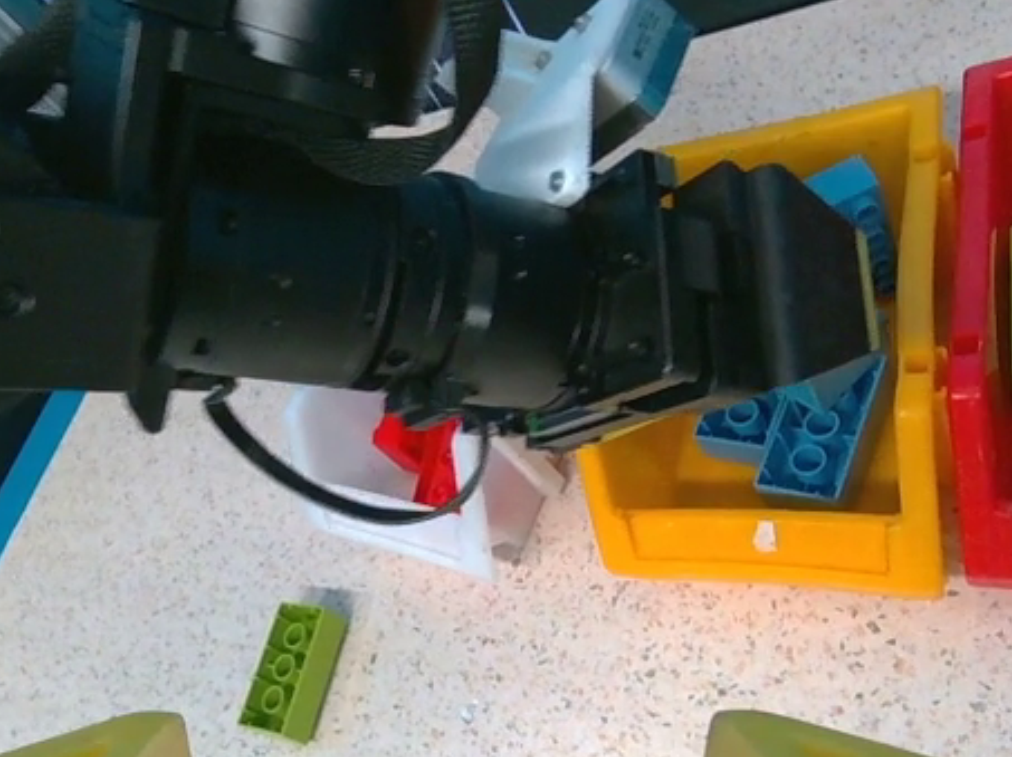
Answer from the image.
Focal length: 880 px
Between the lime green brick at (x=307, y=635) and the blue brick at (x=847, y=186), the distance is 309 millimeters.
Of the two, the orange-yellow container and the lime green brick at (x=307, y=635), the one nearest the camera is the orange-yellow container.
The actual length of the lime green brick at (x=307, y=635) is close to 63 millimeters.
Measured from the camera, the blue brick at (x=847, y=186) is 330 millimeters away.
